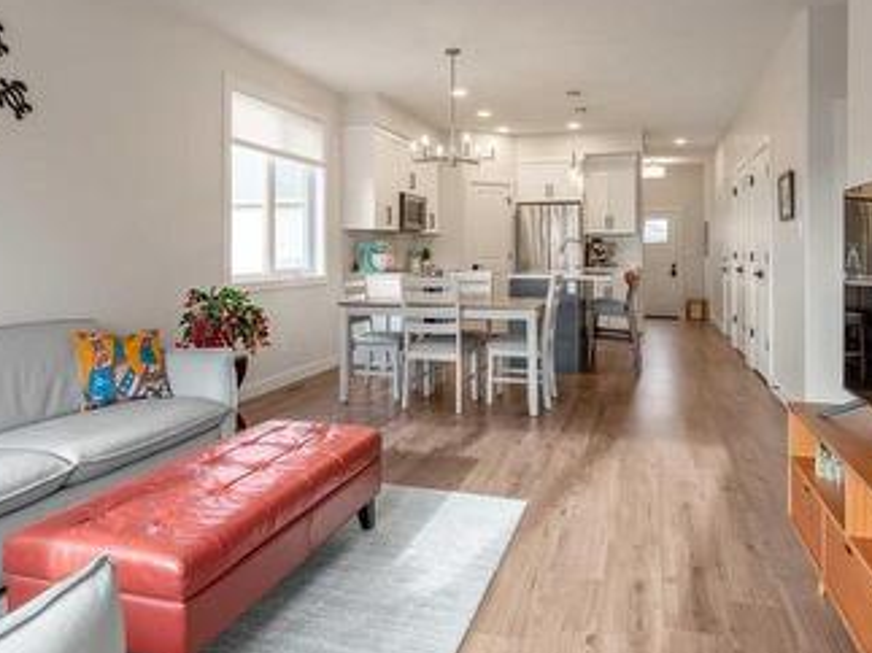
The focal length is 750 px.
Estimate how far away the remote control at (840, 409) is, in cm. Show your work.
Edge pixels: (820, 414), (864, 403)
Real span parallel to the image plane ≈ 15.7 cm
Apparent span = √((864 - 820)² + (414 - 403)²) = 45 px
Depth = focal length × real span / apparent span = 750 × 15.7 / 45 = 261.7 cm
